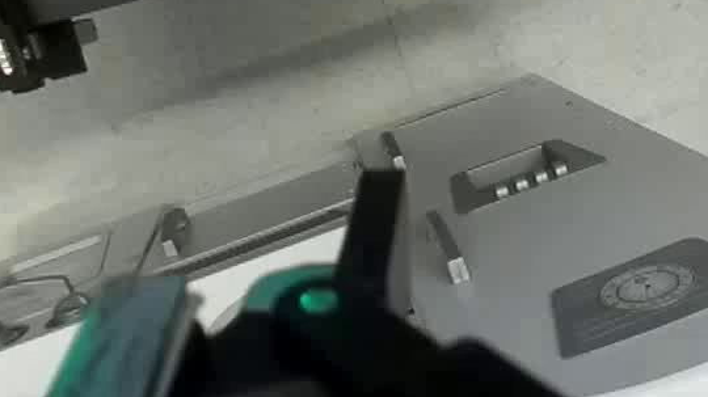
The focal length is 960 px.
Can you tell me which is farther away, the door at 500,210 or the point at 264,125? point at 264,125
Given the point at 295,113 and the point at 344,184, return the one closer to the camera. point at 344,184
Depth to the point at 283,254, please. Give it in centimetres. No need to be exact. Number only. 87
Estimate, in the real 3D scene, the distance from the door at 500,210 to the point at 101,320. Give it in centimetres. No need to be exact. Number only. 67
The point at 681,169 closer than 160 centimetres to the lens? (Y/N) Y.
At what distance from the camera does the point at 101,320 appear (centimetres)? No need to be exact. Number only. 12
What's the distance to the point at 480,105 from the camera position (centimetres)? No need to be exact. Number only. 117
